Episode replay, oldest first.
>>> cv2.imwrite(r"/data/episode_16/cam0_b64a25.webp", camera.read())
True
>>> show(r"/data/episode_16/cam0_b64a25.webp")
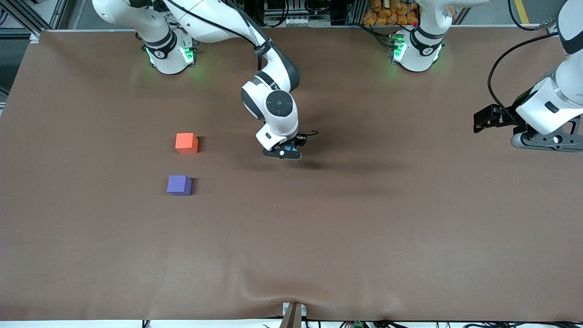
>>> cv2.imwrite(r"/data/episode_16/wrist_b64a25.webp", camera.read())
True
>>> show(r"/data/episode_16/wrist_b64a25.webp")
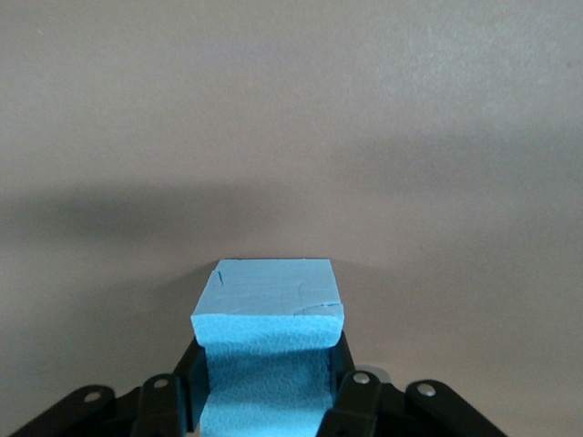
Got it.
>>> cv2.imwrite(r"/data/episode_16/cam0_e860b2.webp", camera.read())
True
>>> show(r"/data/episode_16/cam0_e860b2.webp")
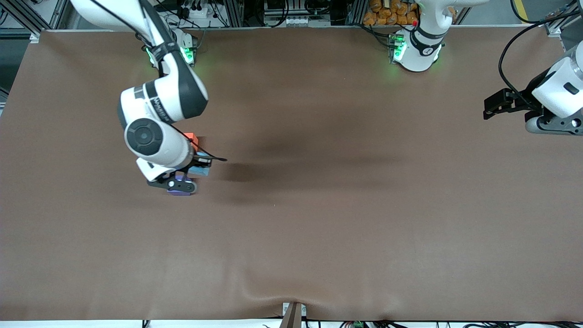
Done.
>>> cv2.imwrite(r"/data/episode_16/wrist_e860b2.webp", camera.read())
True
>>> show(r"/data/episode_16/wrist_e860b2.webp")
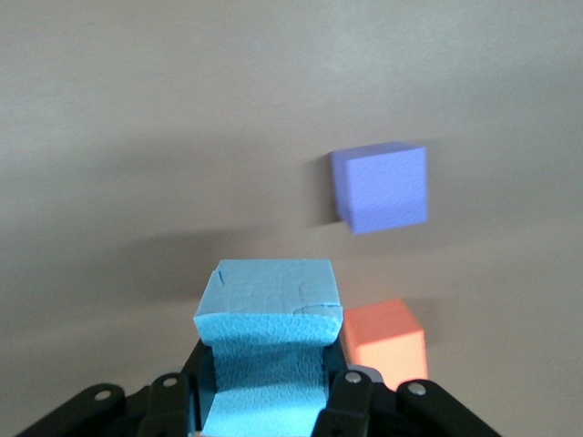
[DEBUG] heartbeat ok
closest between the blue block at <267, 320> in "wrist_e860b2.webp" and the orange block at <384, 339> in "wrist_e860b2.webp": The blue block
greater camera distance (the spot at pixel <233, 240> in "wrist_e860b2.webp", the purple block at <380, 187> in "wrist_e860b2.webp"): The spot at pixel <233, 240> in "wrist_e860b2.webp"
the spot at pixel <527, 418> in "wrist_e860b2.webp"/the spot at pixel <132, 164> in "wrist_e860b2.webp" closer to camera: The spot at pixel <132, 164> in "wrist_e860b2.webp"
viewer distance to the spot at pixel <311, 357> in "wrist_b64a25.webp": 14.0 cm
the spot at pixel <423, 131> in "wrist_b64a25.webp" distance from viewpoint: 17.9 cm
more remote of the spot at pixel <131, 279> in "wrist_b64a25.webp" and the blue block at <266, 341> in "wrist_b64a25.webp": The spot at pixel <131, 279> in "wrist_b64a25.webp"
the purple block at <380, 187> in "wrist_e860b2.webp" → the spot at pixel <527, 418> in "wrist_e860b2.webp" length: 40.6 cm
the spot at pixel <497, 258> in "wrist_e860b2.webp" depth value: 37.0 cm
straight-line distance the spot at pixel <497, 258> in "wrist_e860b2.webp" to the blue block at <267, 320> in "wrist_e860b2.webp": 32.4 cm
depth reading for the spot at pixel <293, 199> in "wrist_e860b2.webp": 32.9 cm
